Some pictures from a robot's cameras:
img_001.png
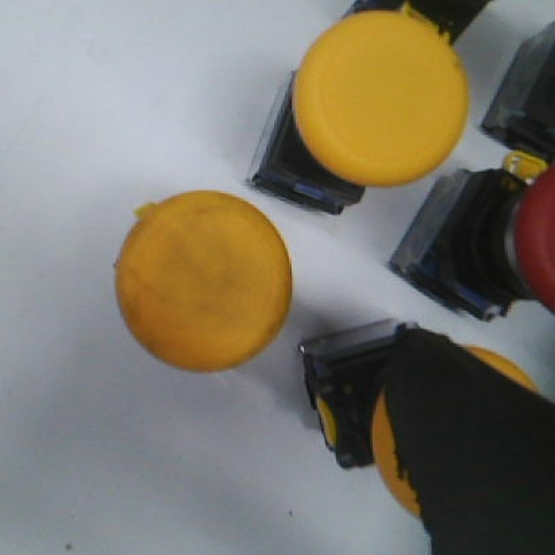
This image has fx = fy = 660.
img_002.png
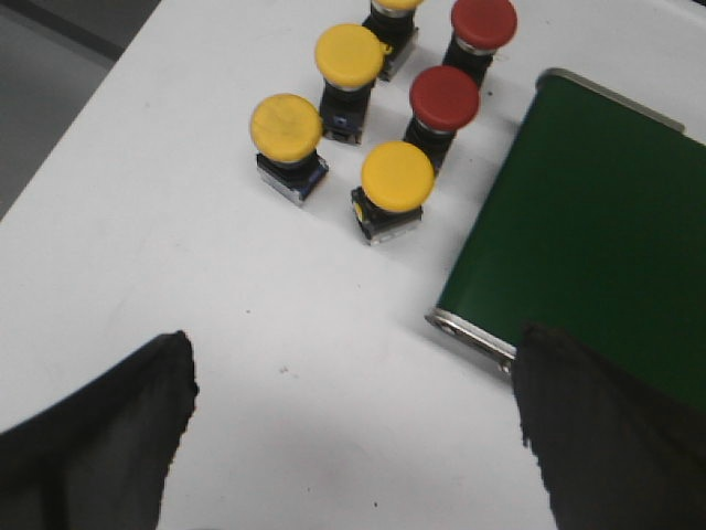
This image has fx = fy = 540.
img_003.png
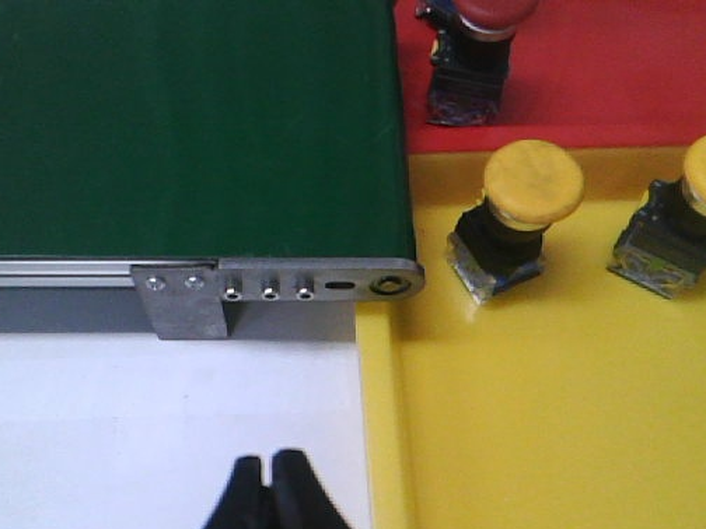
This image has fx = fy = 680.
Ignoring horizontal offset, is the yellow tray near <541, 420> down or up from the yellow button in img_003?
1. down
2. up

1

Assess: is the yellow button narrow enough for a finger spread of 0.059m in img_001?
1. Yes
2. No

1

